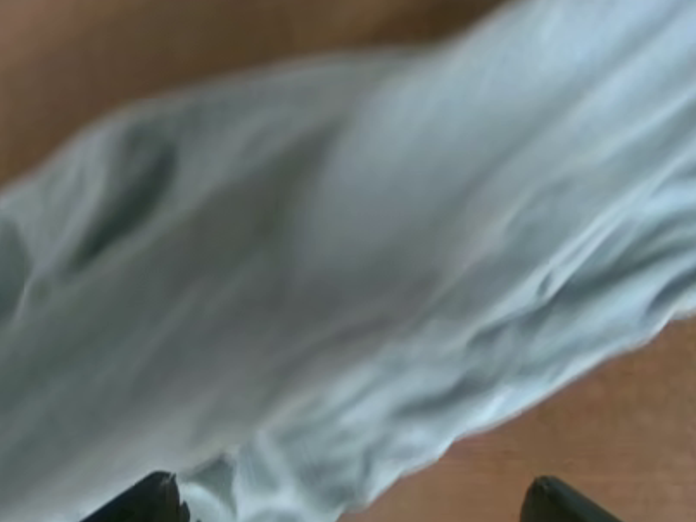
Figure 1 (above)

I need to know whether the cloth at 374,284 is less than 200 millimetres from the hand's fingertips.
yes
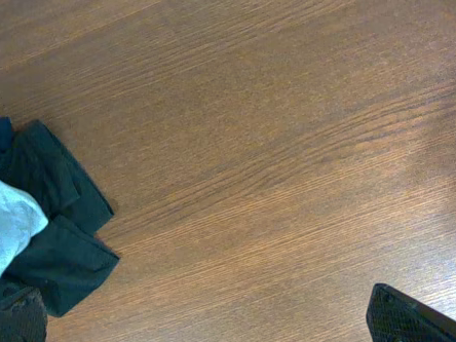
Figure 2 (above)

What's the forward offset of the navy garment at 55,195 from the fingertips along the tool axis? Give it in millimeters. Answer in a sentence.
Looking down the gripper's axis, the fingertips are behind the navy garment at 55,195 by 275 millimetres.
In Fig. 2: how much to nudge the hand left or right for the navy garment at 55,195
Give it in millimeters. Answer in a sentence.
To line the gripper up with the navy garment at 55,195, it needs to move 181 millimetres to the left.
